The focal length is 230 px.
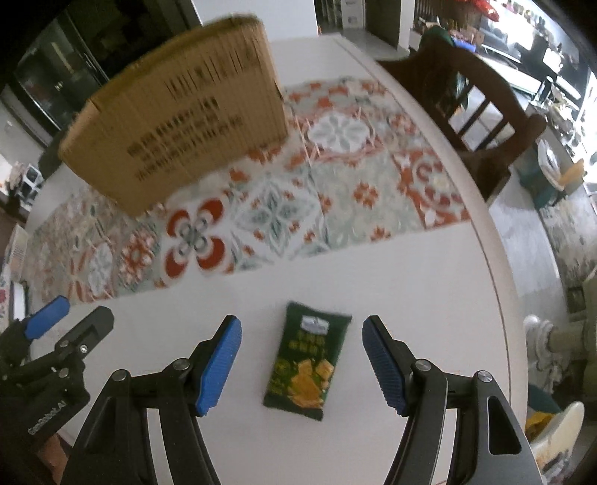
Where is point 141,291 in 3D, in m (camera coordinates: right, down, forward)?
(-0.180, 0.039, 0.211)

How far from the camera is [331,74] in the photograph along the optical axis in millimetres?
295

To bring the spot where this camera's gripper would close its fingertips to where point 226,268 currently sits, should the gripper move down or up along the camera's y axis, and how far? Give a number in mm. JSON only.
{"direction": "up", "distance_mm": 26}

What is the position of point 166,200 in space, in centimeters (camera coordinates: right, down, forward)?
(-17.0, -7.1, 24.6)

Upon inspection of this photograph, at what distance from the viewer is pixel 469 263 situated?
175 millimetres

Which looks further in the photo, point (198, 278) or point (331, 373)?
point (198, 278)

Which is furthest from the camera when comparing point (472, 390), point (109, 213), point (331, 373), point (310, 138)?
point (109, 213)

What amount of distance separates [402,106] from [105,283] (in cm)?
47.4

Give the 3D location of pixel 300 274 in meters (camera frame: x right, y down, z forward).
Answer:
(-0.001, 0.014, 0.195)

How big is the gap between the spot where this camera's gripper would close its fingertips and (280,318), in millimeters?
61

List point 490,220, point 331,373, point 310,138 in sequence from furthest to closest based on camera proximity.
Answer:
point 310,138, point 490,220, point 331,373

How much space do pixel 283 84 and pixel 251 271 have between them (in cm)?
31.0

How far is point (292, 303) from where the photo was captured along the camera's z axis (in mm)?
185

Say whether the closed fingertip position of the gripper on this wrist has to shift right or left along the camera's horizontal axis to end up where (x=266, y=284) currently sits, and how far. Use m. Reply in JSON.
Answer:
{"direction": "left", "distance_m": 0.032}

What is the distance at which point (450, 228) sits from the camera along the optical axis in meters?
0.189

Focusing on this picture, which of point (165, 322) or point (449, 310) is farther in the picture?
point (165, 322)

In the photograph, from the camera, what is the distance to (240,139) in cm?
22.1

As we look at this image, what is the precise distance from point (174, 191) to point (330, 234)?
0.196 meters

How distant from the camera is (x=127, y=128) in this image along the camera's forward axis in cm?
13.9

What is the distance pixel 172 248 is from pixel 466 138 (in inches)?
21.41

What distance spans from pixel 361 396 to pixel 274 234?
6.31 inches

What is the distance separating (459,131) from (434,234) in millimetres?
344

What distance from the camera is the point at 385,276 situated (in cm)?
18.4

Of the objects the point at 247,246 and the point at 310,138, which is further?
the point at 310,138

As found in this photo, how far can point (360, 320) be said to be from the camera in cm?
17.6

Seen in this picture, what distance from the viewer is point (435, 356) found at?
0.156 m

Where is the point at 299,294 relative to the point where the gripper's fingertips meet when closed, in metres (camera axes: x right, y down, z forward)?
(-0.003, -0.005, 0.060)
